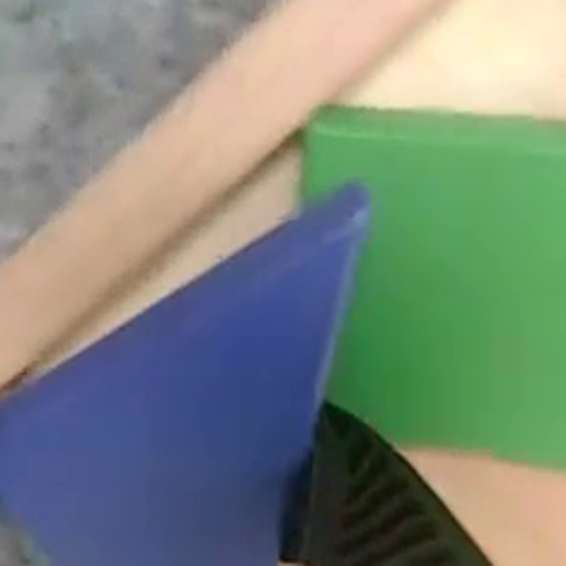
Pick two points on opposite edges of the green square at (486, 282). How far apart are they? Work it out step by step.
Real size ~ 3.9 cm
Endpoints: (474, 451), (498, 116)
Apparent size = sqrt((498 - 474)**2 + (451 - 116)**2) = 336 px
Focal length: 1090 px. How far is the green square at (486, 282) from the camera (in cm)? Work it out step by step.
Depth = focal length * real size / apparent size = 1090 * 3.9 / 336 = 12.7 cm
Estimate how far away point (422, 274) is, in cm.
12.1
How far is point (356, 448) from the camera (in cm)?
11.4
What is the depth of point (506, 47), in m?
0.117
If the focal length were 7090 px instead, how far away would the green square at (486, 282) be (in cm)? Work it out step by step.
Depth = focal length * real size / apparent size = 7090 * 3.9 / 336 = 82.3 cm
